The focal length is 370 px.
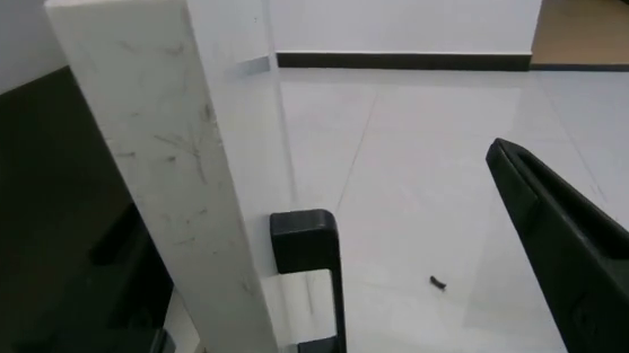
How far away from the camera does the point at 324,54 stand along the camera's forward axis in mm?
1472

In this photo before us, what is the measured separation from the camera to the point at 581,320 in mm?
81

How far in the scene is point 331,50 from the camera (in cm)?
147.3

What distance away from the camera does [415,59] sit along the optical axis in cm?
143.7

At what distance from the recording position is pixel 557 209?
0.091 metres

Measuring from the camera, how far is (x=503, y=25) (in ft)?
4.318

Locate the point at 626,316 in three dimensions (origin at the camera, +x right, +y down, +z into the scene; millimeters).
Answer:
(60, 27, 69)

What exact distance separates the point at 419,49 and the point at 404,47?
5.7 centimetres

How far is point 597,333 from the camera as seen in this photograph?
7.6 centimetres

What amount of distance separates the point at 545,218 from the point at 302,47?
1.474 metres

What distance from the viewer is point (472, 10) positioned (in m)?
1.304

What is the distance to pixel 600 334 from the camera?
75 millimetres

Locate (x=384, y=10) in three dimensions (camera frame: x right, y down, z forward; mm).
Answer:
(260, -617, 1365)

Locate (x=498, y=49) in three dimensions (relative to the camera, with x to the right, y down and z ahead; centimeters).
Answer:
(69.4, -48.1, 136.9)
